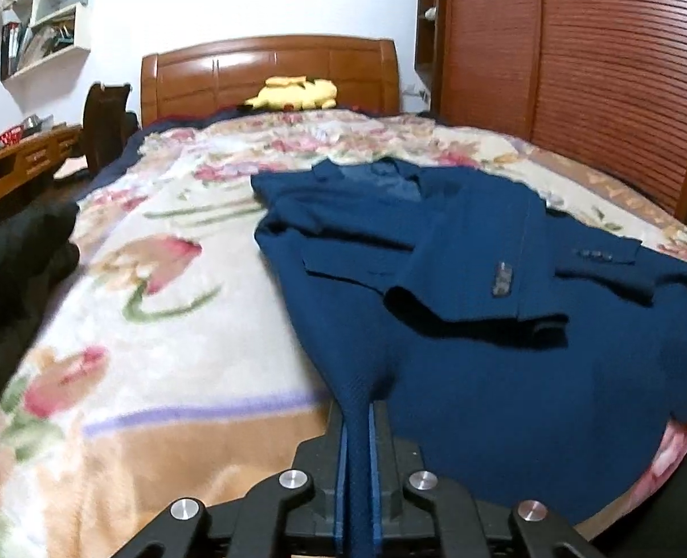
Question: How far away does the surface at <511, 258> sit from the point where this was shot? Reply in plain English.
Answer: Roughly 25.6 centimeters from the viewpoint.

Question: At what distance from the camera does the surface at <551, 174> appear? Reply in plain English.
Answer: The depth is 69.5 centimeters.

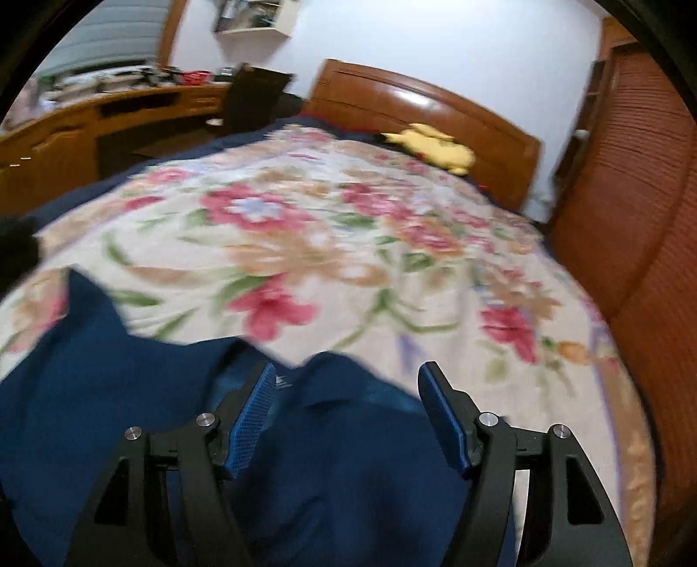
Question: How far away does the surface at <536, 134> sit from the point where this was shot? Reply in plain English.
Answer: Roughly 118.0 centimeters from the viewpoint.

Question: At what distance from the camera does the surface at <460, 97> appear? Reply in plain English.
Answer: The depth is 123.4 centimeters.

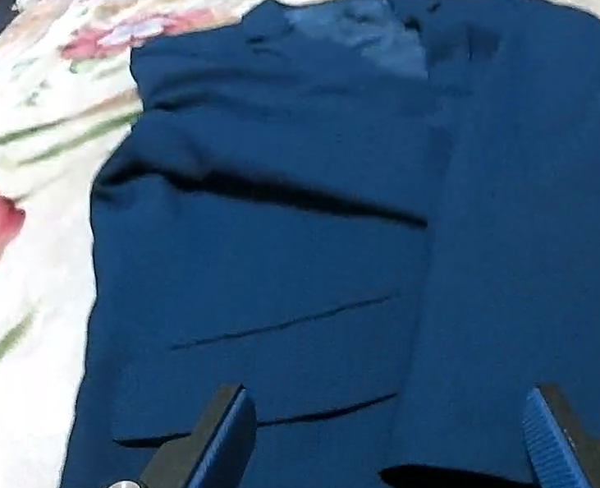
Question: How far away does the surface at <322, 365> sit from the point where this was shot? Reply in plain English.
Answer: Roughly 16.6 centimeters from the viewpoint.

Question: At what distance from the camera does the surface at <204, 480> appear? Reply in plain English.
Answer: The depth is 8.0 centimeters.

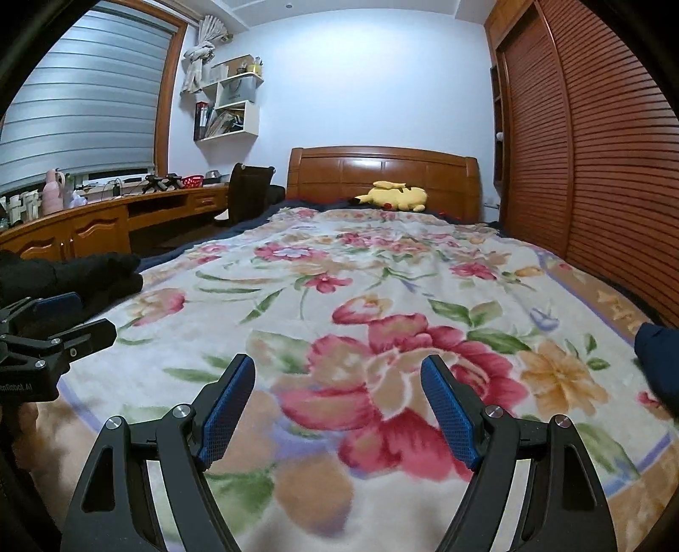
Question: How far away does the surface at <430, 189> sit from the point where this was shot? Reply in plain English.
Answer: Roughly 165.4 centimeters from the viewpoint.

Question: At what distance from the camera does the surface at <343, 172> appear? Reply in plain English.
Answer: The depth is 175.6 centimeters.

